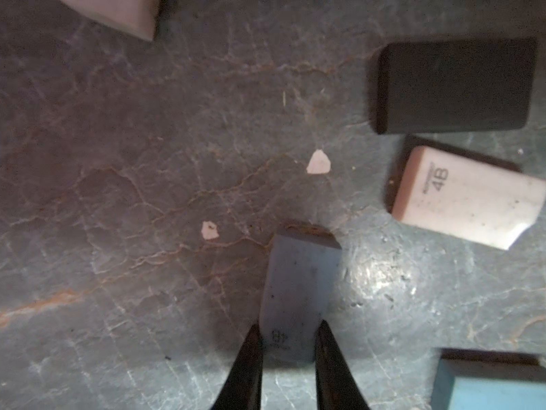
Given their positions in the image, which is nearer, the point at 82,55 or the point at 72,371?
the point at 82,55

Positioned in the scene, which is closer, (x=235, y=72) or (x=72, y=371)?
(x=235, y=72)

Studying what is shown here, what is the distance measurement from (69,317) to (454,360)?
0.538 feet

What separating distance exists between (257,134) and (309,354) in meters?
0.079

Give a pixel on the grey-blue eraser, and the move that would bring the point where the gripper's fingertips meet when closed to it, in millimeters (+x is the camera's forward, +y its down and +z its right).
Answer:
(298,284), offset (-13, -23, 3)

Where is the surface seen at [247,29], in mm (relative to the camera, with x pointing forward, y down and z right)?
(77, -55, -8)

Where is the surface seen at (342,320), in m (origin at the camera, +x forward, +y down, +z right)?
(0.095, 0.045, 0.029)

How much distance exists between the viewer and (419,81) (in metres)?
0.067

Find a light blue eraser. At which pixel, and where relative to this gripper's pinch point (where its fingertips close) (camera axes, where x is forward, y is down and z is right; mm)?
[494,386], offset (-11, 17, 80)

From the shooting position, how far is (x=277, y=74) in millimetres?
79

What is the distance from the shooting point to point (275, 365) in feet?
0.331

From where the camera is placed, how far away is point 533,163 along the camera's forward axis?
0.077 metres

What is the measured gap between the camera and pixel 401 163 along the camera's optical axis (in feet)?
0.266

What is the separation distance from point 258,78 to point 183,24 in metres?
0.029

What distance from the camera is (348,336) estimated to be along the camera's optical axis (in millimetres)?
96

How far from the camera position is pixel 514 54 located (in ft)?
0.208

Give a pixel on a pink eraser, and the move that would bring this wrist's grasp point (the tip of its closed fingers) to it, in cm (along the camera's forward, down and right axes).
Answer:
(119,14), offset (-2.4, -10.3, -5.2)

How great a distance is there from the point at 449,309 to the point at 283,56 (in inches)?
4.43

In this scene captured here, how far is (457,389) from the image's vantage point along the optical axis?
8.6 cm

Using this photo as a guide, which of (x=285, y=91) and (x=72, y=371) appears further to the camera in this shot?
(x=72, y=371)
